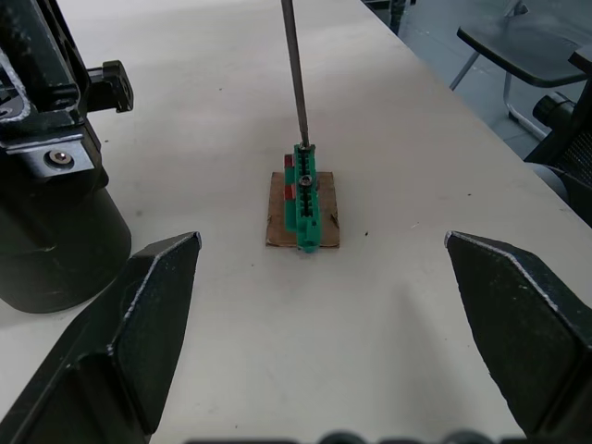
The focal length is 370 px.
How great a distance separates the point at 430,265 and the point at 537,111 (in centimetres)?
50.9

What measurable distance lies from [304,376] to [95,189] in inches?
3.33

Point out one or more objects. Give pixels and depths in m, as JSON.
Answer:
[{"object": "green block", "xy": [304, 200], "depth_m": 0.136}]

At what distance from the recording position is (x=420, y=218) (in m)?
0.14

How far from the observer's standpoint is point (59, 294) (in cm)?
11.7

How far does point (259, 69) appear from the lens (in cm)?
22.9

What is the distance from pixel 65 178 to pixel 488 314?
11.0 centimetres

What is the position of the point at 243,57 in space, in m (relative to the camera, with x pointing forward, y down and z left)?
(0.240, -0.108, 0.035)

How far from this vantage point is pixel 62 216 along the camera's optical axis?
0.10 metres

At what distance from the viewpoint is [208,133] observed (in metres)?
0.19

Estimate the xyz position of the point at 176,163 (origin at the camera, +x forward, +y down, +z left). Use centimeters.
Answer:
(17.3, -2.7, 5.7)

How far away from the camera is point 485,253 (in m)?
0.08

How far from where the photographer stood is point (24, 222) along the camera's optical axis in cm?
8.5

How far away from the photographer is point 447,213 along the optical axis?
14.5 cm

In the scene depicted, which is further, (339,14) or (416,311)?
(339,14)

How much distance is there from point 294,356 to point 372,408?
1.04 inches

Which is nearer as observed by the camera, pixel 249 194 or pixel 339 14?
pixel 249 194
